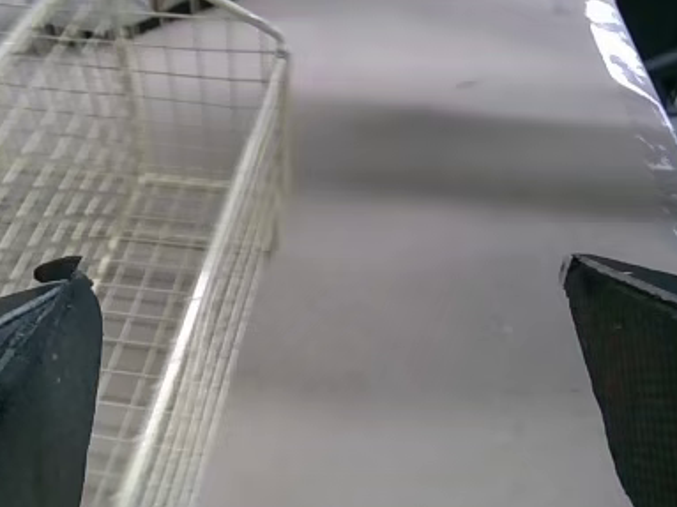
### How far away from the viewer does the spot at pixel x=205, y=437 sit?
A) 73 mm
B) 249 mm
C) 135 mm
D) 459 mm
B

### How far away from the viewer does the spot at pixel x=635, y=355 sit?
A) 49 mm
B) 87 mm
B

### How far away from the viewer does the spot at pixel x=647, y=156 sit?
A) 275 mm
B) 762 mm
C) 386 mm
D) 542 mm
C

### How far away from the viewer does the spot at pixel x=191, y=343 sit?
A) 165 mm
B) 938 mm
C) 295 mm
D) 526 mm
A

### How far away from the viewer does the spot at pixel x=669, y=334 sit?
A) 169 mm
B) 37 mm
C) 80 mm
C

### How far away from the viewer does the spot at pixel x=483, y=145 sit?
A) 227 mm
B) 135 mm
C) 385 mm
C

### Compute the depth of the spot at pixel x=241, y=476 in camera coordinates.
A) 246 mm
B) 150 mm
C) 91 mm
A

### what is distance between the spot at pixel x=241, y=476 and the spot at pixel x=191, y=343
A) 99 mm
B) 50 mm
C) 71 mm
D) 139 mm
A

